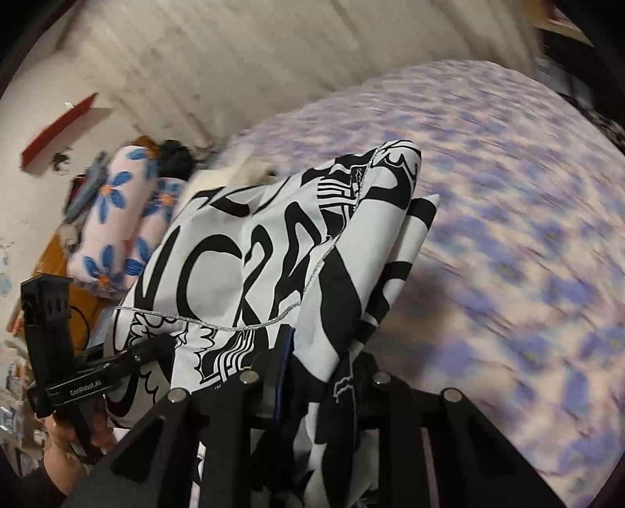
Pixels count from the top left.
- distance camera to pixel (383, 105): 57 centimeters
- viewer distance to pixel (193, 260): 20 centimeters
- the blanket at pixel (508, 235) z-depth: 23 centimeters
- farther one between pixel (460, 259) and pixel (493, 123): pixel (493, 123)
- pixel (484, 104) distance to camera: 36 centimeters
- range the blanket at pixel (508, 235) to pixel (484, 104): 42 centimeters
